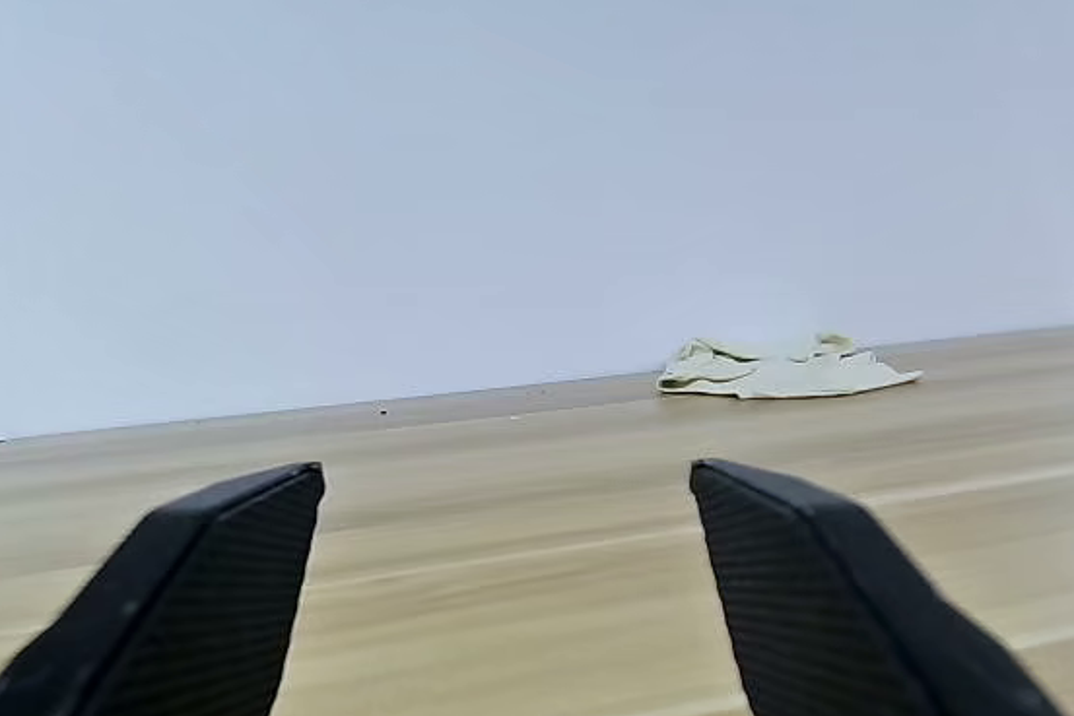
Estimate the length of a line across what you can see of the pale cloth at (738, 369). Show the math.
True size ≈ 21.6 cm
Edges: (658, 373), (885, 362)
Apparent size = √((885 − 658)² + (373 − 362)²) = 227 px
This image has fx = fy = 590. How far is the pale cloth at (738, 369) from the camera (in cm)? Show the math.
Distance = focal length × true size / apparent size = 590 × 21.6 / 227 = 56.1 cm
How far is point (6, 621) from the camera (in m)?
0.242
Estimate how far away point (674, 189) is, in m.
0.552
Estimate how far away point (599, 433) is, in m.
0.435
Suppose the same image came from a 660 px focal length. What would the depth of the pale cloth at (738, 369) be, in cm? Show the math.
Distance = focal length × true size / apparent size = 660 × 21.6 / 227 = 62.8 cm
